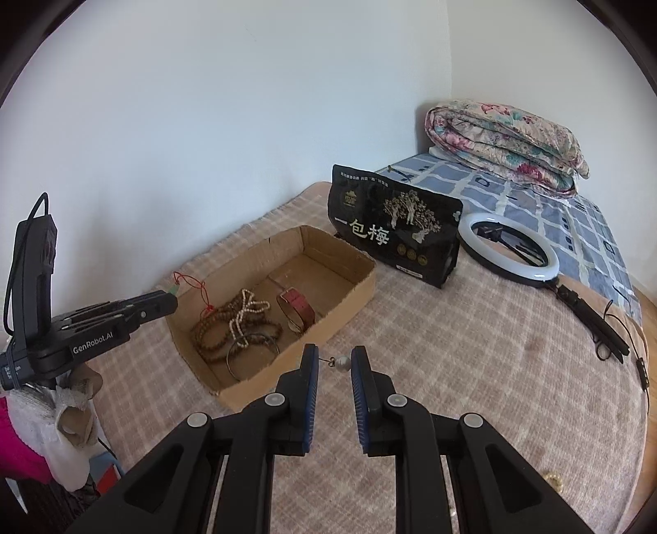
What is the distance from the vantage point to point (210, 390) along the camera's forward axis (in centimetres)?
21.1

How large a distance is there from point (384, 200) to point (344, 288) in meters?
0.151

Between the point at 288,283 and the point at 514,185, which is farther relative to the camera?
the point at 514,185

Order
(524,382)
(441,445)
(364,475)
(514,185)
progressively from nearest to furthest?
(441,445) < (364,475) < (524,382) < (514,185)

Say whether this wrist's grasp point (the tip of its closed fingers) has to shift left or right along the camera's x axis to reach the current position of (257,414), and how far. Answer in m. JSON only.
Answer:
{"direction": "left", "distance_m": 0.024}

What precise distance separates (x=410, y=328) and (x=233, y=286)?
0.266 meters

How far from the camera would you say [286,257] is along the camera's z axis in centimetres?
42.4

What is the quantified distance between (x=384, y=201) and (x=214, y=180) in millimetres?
341

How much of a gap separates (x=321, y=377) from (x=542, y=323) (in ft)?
1.162

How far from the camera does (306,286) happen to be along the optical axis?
15.17 inches

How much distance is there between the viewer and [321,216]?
55.2 cm

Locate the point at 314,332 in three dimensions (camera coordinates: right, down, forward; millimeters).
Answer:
(-17, 51, 270)

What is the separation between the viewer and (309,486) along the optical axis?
0.191m

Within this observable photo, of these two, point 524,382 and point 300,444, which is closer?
point 300,444

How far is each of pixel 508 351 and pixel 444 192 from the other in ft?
1.801

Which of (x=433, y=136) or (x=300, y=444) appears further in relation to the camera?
(x=433, y=136)

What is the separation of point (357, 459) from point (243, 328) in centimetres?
21.6

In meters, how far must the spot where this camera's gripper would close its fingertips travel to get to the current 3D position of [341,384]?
0.166

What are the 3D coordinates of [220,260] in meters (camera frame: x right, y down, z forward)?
(-0.214, -0.047, 0.459)

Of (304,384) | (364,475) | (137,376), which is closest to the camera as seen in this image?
(304,384)

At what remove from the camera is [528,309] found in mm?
319

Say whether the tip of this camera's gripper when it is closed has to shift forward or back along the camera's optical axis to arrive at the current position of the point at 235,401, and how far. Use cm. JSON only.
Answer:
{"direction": "forward", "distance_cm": 10.1}

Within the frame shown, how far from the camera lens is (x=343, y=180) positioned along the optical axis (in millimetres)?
405

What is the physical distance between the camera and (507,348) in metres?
0.278

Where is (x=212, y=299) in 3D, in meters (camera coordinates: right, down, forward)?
(-0.175, 0.021, 0.346)

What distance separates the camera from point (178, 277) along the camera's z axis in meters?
0.429

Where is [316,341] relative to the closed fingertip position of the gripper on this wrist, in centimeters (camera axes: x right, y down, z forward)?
(-1.7, 3.1, 16.4)
